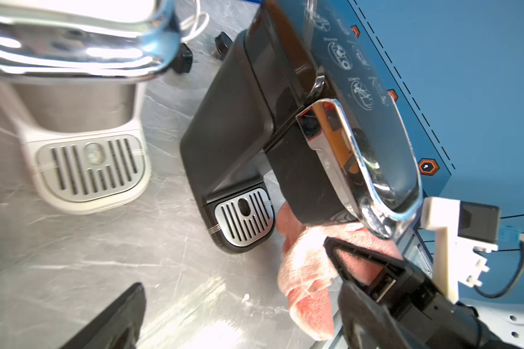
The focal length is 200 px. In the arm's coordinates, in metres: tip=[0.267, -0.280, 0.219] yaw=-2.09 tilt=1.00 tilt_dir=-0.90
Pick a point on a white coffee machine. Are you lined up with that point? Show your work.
White coffee machine: pixel (86, 170)
Spot straight below the gripper: (164, 283)
Error right in the image ≈ -0.108 m
Error up in the image ≈ 0.112 m
Image right, in the arm's axes = (cos(yaw), sin(yaw)) = (cos(-2.09), sin(-2.09)) = (-0.496, -0.868)
Image up, in the arm's axes = (-sin(yaw), cos(yaw)) = (0.868, -0.496)
Move = error right × image right + error up × image up = -0.108 × (-0.496, -0.868) + 0.112 × (0.868, -0.496) = (0.151, 0.038) m
New position = tip + move = (0.267, -0.280) + (0.151, 0.038) = (0.418, -0.242) m
Length of the move = √(0.151² + 0.038²) = 0.156 m
Lined up (within 0.02 m)? 0.156 ≥ 0.02, so no
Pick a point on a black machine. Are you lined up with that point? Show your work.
Black machine: pixel (243, 109)
Spot straight below the gripper: (164, 283)
Error right in the image ≈ 0.021 m
Error up in the image ≈ 0.141 m
Image right, in the arm's axes = (cos(yaw), sin(yaw)) = (cos(-2.09), sin(-2.09)) = (-0.496, -0.868)
Image up, in the arm's axes = (-sin(yaw), cos(yaw)) = (0.868, -0.496)
Move = error right × image right + error up × image up = 0.021 × (-0.496, -0.868) + 0.141 × (0.868, -0.496) = (0.112, -0.088) m
New position = tip + move = (0.267, -0.280) + (0.112, -0.088) = (0.379, -0.368) m
Length of the move = √(0.112² + (-0.088)²) = 0.142 m
Lined up (within 0.02 m)? 0.142 ≥ 0.02, so no
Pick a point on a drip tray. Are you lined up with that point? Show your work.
Drip tray: pixel (244, 217)
Spot straight below the gripper: (164, 283)
Error right in the image ≈ 0.103 m
Error up in the image ≈ 0.086 m
Image right, in the arm's axes = (cos(yaw), sin(yaw)) = (cos(-2.09), sin(-2.09)) = (-0.496, -0.868)
Image up, in the arm's axes = (-sin(yaw), cos(yaw)) = (0.868, -0.496)
Move = error right × image right + error up × image up = 0.103 × (-0.496, -0.868) + 0.086 × (0.868, -0.496) = (0.024, -0.132) m
New position = tip + move = (0.267, -0.280) + (0.024, -0.132) = (0.291, -0.412) m
Length of the move = √(0.024² + (-0.132)²) = 0.134 m
Lined up (within 0.02 m)? 0.134 ≥ 0.02, so no
